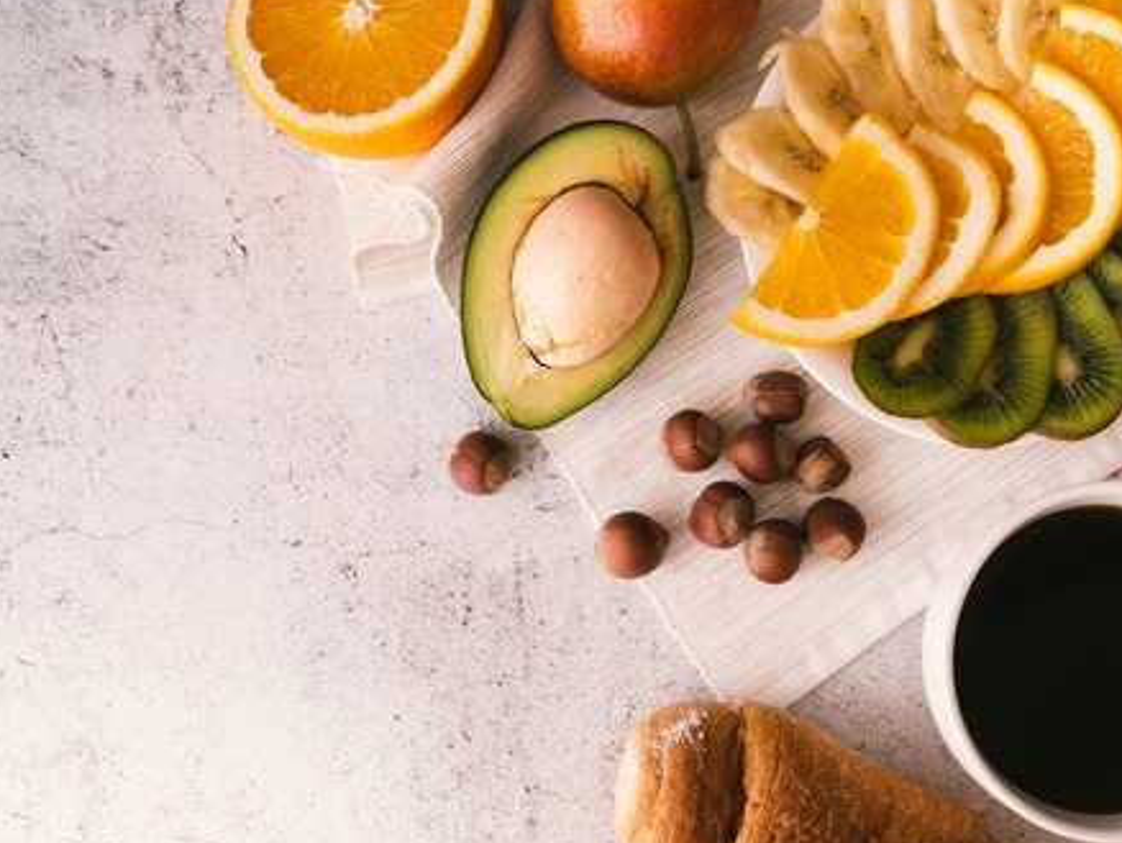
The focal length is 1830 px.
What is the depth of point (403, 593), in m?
0.621
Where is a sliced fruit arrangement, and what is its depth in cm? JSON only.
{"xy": [1005, 193], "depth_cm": 53.4}
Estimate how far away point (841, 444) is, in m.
0.600
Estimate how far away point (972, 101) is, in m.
0.542
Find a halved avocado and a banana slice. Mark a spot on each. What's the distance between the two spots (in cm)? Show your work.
Halved avocado: at (505, 237), depth ~ 56.9 cm
Banana slice: at (923, 44), depth ~ 54.3 cm
Difference in the image plane ~ 13.6 cm
Depth difference = 56.9 - 54.3 = 2.6 cm
Distance = sqrt(difference in the image plane**2 + depth difference**2) = sqrt(13.6**2 + 2.6**2) = 13.8 cm
